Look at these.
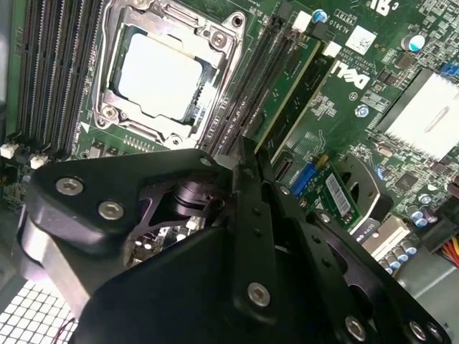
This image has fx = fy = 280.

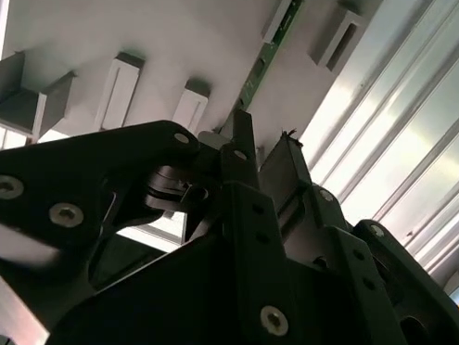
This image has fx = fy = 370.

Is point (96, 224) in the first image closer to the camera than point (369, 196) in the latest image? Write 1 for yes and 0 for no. 1
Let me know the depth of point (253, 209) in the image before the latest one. 9.4 centimeters.
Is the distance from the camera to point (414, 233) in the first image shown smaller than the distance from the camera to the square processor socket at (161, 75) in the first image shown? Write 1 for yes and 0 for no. 0
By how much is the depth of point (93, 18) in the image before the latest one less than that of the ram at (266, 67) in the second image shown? 7.3 centimeters.
